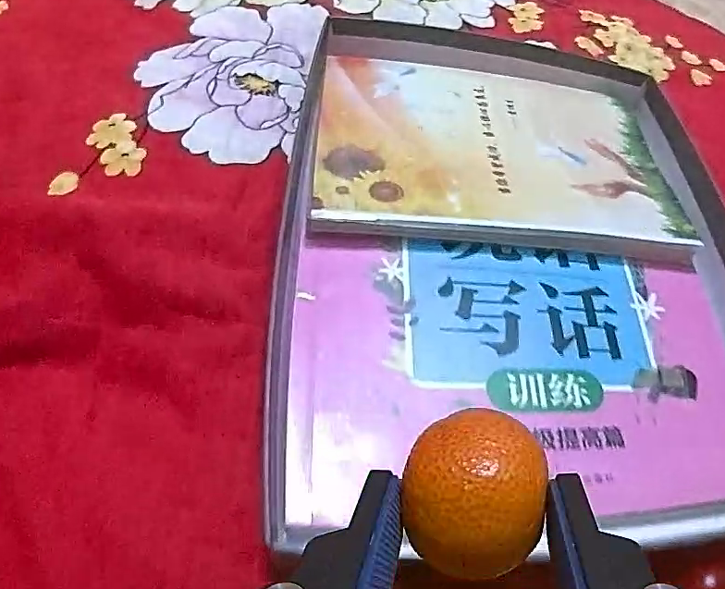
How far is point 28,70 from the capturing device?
1.010ft

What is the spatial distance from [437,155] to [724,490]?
213mm

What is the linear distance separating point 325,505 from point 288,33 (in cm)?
29.6

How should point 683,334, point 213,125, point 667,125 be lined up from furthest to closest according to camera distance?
point 667,125 → point 213,125 → point 683,334

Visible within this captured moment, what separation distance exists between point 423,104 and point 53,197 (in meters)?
0.20

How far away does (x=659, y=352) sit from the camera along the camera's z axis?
0.789ft

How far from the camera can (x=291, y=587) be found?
8.1 centimetres

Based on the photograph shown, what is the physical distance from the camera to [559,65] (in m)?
0.34

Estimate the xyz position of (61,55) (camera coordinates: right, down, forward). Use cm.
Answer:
(-20.6, -15.8, 31.8)

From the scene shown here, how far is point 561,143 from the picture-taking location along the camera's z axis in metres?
0.31

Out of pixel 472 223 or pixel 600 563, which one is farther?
pixel 472 223

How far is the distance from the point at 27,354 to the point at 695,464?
0.974ft

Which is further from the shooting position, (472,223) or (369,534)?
(472,223)

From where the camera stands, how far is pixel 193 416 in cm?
21.0

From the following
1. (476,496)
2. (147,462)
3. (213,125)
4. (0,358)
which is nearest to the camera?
(476,496)

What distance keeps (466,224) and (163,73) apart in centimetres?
20.4

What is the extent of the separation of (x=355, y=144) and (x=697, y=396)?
208mm

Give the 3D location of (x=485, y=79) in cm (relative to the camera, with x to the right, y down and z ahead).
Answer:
(7.3, -13.7, 33.6)

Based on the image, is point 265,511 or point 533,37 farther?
point 533,37

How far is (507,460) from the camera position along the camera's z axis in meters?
0.11

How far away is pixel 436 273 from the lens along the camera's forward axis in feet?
0.83

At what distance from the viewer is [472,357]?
0.23 m

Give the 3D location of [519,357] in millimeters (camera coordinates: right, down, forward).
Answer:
(65, 26, 232)
